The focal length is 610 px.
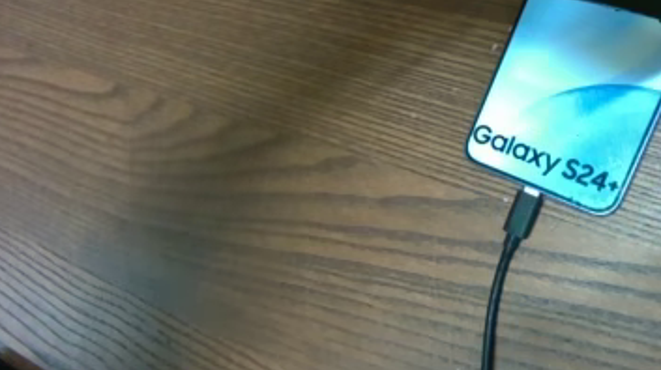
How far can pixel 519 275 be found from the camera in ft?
0.876

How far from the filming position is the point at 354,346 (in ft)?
1.009

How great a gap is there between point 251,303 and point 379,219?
0.297 feet

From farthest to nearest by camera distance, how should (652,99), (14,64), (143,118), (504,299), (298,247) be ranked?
(14,64)
(143,118)
(298,247)
(504,299)
(652,99)

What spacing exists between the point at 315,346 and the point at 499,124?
0.149 m

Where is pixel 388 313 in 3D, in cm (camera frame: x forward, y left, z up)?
(29.9, -2.9, -6.4)

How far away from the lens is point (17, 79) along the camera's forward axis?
470 millimetres

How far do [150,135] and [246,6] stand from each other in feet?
0.327

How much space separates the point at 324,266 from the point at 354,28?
0.414 feet

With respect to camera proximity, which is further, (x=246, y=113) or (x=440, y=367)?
(x=246, y=113)

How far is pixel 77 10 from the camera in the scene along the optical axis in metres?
0.444

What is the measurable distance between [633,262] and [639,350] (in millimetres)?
37

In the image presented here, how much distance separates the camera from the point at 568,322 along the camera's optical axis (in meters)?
0.253

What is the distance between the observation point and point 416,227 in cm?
29.7

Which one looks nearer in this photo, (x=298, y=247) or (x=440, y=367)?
(x=440, y=367)

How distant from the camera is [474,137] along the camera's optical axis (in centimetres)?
28.1

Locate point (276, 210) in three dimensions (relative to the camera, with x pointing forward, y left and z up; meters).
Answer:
(0.342, 0.028, -0.014)

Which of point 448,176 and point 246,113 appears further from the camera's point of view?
point 246,113

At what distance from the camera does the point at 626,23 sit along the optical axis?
0.249 m

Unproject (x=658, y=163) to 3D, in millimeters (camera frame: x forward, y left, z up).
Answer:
(241, -138, 10)

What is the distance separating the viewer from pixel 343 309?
0.313 meters

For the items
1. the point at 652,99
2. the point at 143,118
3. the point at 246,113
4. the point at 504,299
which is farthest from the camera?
the point at 143,118

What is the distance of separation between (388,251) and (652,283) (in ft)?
0.409
